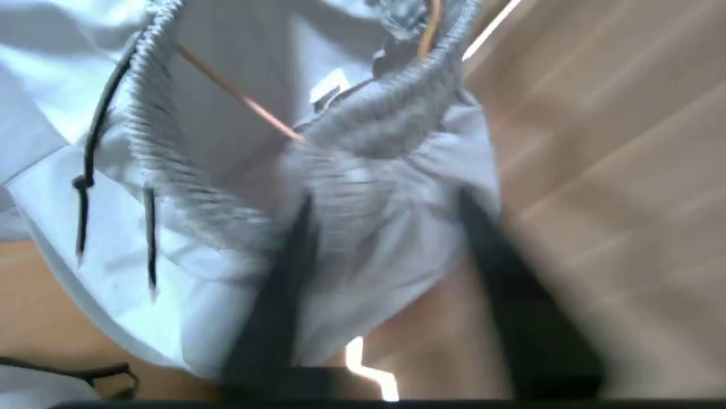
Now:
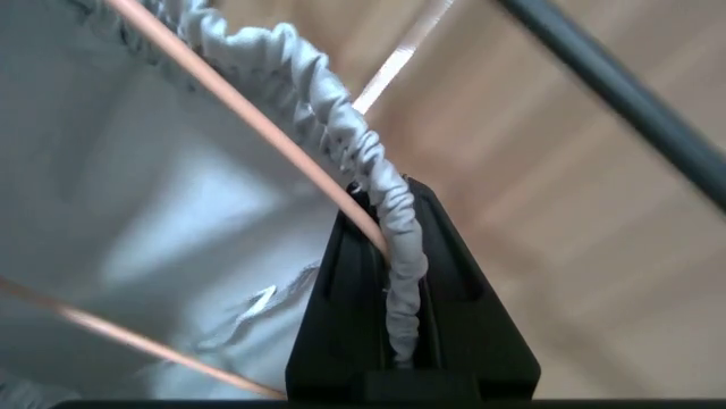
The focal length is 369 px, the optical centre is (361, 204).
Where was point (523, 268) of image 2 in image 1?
[637, 218]
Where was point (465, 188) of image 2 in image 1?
[582, 129]
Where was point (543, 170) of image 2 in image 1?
[680, 110]
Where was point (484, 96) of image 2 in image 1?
[621, 26]
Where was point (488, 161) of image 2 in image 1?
[613, 100]
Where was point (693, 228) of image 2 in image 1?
out of view
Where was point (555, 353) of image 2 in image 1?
[660, 312]
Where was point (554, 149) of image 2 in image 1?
[698, 85]
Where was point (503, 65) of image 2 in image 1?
out of view
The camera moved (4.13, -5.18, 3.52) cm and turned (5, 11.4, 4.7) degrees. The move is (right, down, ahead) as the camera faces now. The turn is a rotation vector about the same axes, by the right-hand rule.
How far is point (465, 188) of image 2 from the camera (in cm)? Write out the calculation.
Same point in image 1: (582, 129)
Lens distortion: small
With the camera's turn undone = (582, 129) rotated by (-5, -11.4, -4.7) degrees = (485, 154)
Shift in y = 154 - 188 = -34 px
Pixels from centre = 154 - 204 = -50 px
Depth = (focal length * move down - pixels from centre * move ahead) / shift = (369 * (-5.18) - (-50) * 3.52) / (-34) = (-1911.42 - (-176)) / (-34) = -1735.42 / (-34) = 51.0 cm
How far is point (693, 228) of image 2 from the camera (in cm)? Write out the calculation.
Same point in image 1: out of view, so can't triangulate
Depth ~ 39.5 cm
